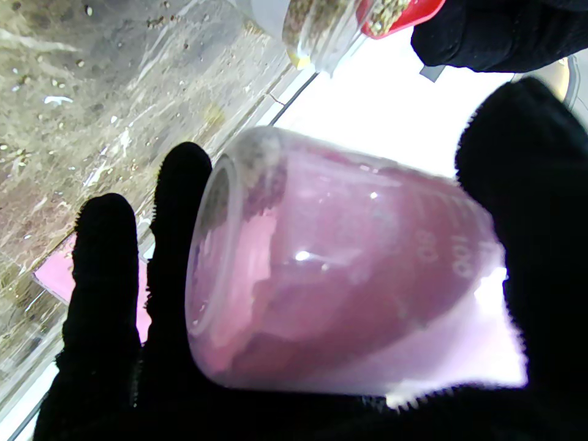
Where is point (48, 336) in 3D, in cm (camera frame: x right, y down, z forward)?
(-26.5, 12.5, 33.6)

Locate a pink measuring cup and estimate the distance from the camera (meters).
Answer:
(350,270), 0.071 meters

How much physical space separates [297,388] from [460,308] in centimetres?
4.1

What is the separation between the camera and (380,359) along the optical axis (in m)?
0.078

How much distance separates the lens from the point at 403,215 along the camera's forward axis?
7.7 centimetres

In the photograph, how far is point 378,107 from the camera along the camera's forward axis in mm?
641

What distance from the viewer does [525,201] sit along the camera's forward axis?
0.062m

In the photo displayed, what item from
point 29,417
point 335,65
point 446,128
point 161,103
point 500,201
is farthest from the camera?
point 446,128

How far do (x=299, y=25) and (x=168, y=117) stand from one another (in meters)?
0.172

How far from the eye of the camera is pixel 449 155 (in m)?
0.629

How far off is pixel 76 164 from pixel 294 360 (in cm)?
17.3

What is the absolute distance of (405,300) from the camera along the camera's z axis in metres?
0.075

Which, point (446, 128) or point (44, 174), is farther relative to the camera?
point (446, 128)

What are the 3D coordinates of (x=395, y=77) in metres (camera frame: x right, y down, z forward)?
(0.195, -0.277, 0.665)

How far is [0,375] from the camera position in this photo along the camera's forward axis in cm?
28.4

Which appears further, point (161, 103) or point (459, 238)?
point (161, 103)

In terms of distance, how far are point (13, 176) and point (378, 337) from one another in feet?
0.542

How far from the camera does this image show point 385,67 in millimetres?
671
